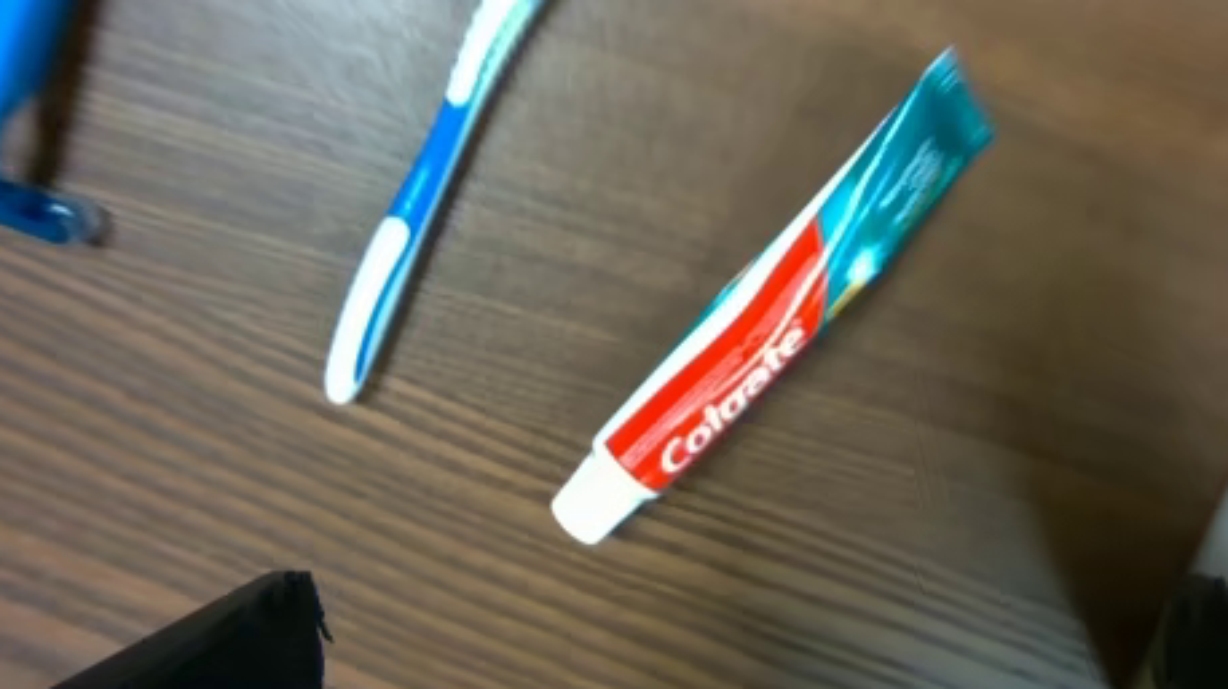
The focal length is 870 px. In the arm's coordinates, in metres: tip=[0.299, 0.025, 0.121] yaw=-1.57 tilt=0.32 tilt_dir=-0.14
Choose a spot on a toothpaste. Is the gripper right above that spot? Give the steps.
Toothpaste: at (770, 347)
Where the gripper would land: (717, 388)
Offset right in the picture ≈ 0.012 m
Offset up in the picture ≈ 0.010 m
Picture right, in the arm's axes = (cos(yaw), sin(yaw)) = (cos(-1.57), sin(-1.57)) = (0.001, -1.000)
Picture up, in the arm's axes = (-sin(yaw), cos(yaw)) = (1.000, 0.001)
Move = offset right × picture right + offset up × picture up = 0.012 × (0.001, -1.000) + 0.010 × (1.000, 0.001) = (0.010, -0.012) m
New position = tip + move = (0.299, 0.025) + (0.010, -0.012) = (0.309, 0.013) m
Distance to move = √(0.010² + (-0.012)²) = 0.016 m
Lined up (within 0.02 m)? 0.016 < 0.02, so yes
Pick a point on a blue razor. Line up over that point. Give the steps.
Blue razor: at (20, 41)
Where the gripper would land: (717, 388)
Offset right in the picture ≈ -0.154 m
Offset up in the picture ≈ 0.076 m
Picture right, in the arm's axes = (cos(yaw), sin(yaw)) = (cos(-1.57), sin(-1.57)) = (0.001, -1.000)
Picture up, in the arm's axes = (-sin(yaw), cos(yaw)) = (1.000, 0.001)
Move = offset right × picture right + offset up × picture up = -0.154 × (0.001, -1.000) + 0.076 × (1.000, 0.001) = (0.076, 0.154) m
New position = tip + move = (0.299, 0.025) + (0.076, 0.154) = (0.375, 0.179) m
Distance to move = √(0.076² + 0.154²) = 0.172 m
Lined up already (within 0.02 m)? 0.172 ≥ 0.02, so no
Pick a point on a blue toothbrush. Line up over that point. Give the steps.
Blue toothbrush: at (465, 119)
Where the gripper would land: (717, 388)
Offset right in the picture ≈ -0.060 m
Offset up in the picture ≈ 0.062 m
Picture right, in the arm's axes = (cos(yaw), sin(yaw)) = (cos(-1.57), sin(-1.57)) = (0.001, -1.000)
Picture up, in the arm's axes = (-sin(yaw), cos(yaw)) = (1.000, 0.001)
Move = offset right × picture right + offset up × picture up = -0.060 × (0.001, -1.000) + 0.062 × (1.000, 0.001) = (0.062, 0.060) m
New position = tip + move = (0.299, 0.025) + (0.062, 0.060) = (0.361, 0.085) m
Distance to move = √(0.062² + 0.060²) = 0.086 m
Lined up already (within 0.02 m)? 0.086 ≥ 0.02, so no
